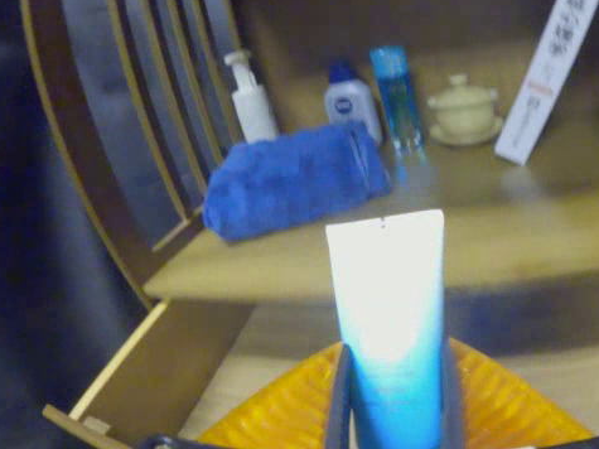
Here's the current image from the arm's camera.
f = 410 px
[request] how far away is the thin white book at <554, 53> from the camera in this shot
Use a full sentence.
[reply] By my estimate, the thin white book at <554, 53> is 27.3 centimeters from the camera.
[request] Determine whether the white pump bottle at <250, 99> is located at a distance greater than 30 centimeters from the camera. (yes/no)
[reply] yes
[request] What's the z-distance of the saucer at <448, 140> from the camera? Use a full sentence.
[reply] The saucer at <448, 140> lies at roughly 43.2 centimeters from the camera.
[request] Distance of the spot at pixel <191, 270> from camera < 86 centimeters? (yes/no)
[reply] yes
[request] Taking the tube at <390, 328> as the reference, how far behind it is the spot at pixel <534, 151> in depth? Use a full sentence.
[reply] The depth gap between the tube at <390, 328> and the farther spot at pixel <534, 151> is 24.0 centimeters.
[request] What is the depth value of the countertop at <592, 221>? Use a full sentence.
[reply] The countertop at <592, 221> appears at a camera distance of 23.6 centimeters.
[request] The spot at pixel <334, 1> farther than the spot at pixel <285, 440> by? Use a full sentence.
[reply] Relative to the spot at pixel <285, 440>, the spot at pixel <334, 1> is further back by 38.1 centimeters.
